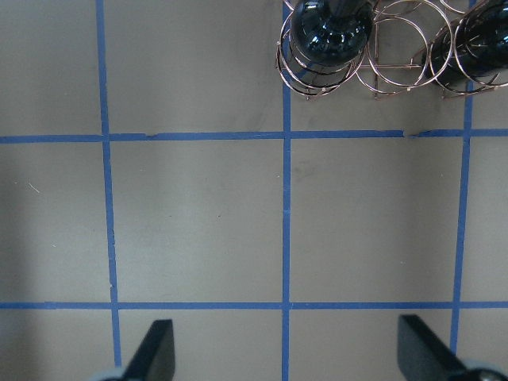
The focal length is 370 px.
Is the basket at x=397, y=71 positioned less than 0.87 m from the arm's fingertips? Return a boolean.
True
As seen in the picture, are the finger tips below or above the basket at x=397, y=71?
Below
